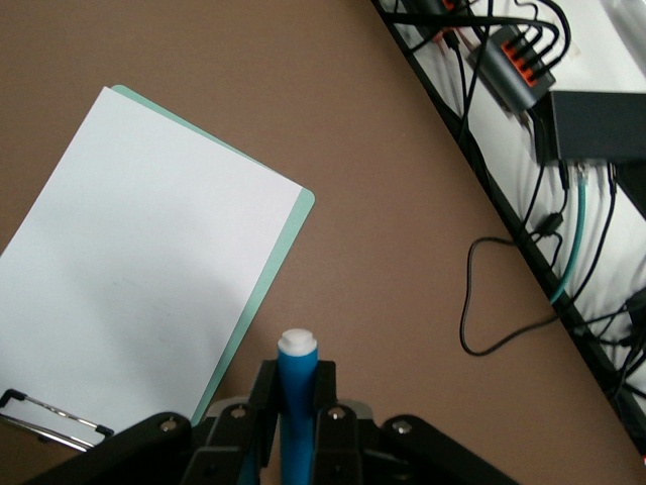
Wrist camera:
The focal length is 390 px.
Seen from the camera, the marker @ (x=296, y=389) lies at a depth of 14.4 cm.
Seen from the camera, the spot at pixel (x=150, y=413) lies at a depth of 35.6 cm.
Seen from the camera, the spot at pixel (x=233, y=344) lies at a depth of 37.6 cm.
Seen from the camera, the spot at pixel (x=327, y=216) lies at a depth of 40.6 cm.
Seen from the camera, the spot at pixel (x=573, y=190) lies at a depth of 47.8 cm.
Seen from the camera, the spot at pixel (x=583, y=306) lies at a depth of 47.2 cm.
